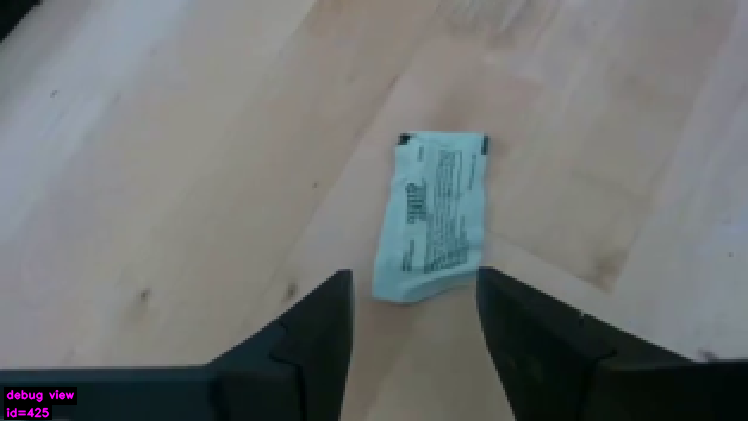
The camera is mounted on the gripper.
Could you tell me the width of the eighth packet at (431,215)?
30 mm
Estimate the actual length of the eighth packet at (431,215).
54 mm
